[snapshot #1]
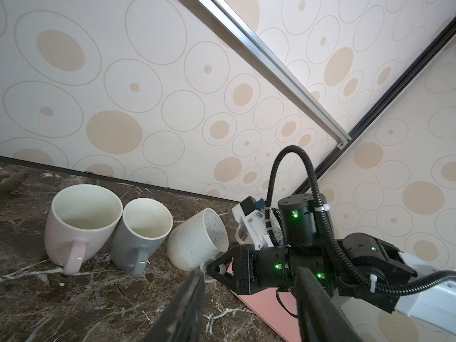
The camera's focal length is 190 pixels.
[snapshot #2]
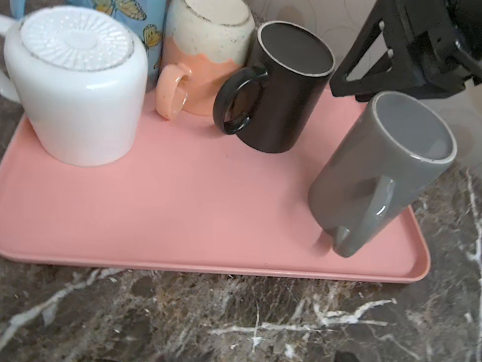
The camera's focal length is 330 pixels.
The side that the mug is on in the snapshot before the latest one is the left.
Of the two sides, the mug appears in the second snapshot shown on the right.
